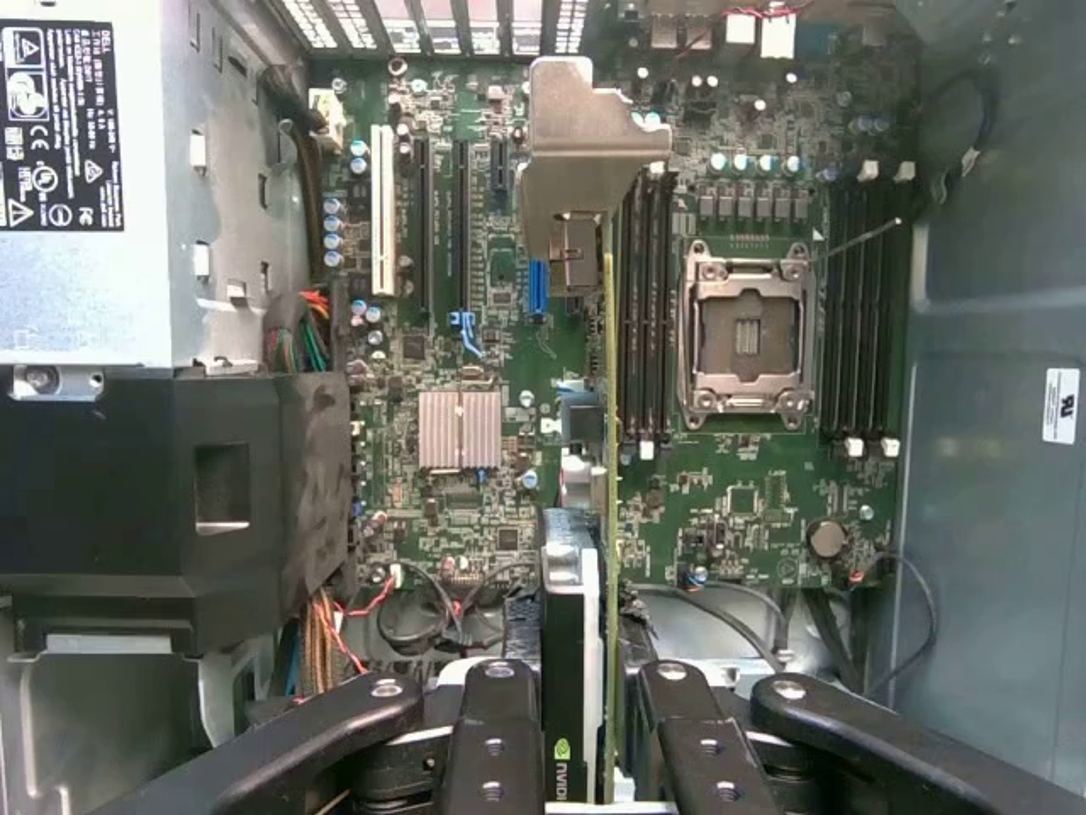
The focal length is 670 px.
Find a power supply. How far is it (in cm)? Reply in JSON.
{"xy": [102, 187], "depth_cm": 21.2}
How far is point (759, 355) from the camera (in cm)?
36.8
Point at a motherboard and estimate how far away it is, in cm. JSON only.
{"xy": [749, 491], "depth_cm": 37.8}
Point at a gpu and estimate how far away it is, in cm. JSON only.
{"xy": [572, 627], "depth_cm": 12.3}
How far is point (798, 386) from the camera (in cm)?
36.9
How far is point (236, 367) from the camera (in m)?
0.263
